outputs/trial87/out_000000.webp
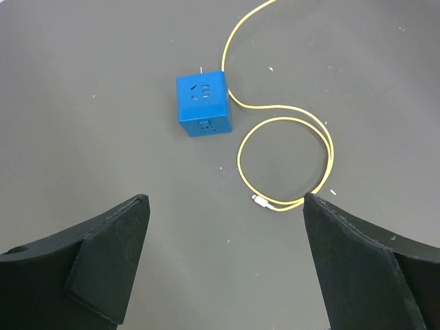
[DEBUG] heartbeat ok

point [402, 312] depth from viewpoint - 7 cm
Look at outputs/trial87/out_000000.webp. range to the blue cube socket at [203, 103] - 31 cm
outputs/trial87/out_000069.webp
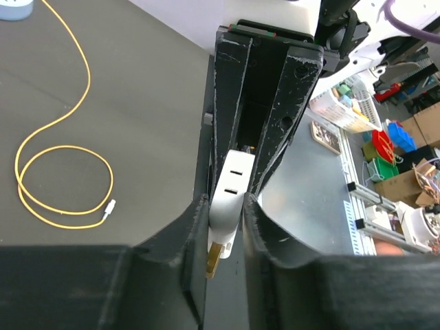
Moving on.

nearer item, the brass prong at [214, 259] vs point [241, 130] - The brass prong at [214, 259]
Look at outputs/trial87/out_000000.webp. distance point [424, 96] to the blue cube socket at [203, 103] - 28 cm
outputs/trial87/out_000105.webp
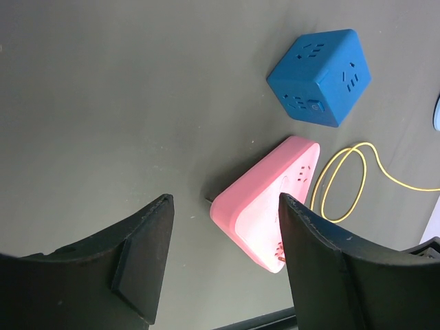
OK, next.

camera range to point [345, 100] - 23 cm
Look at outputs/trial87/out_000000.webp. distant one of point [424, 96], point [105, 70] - Point [105, 70]
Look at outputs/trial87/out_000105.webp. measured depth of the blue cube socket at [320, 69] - 21 cm
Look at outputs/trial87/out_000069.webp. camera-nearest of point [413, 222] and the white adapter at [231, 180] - The white adapter at [231, 180]
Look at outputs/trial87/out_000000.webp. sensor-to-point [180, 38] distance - 40 cm
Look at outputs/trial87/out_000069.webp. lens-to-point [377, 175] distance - 338 cm
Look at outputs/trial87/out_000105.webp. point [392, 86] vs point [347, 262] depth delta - 32 cm
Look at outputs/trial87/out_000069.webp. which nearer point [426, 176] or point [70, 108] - Point [70, 108]
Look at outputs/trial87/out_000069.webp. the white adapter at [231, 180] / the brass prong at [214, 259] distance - 4 cm
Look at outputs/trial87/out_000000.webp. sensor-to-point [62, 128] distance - 40 cm
